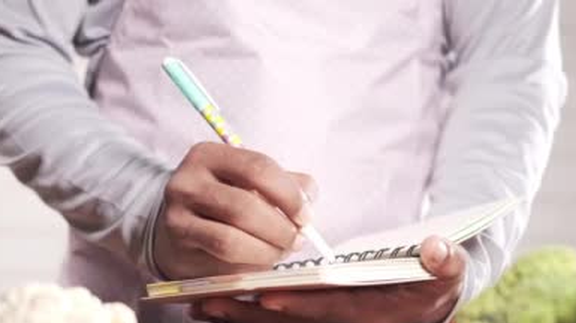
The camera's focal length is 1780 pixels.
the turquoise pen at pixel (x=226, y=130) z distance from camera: 1110 mm.
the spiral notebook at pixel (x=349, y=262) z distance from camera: 1010 mm.
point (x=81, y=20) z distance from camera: 1355 mm.
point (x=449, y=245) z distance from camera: 1032 mm.
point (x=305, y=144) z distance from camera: 1331 mm.
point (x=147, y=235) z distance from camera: 1169 mm.
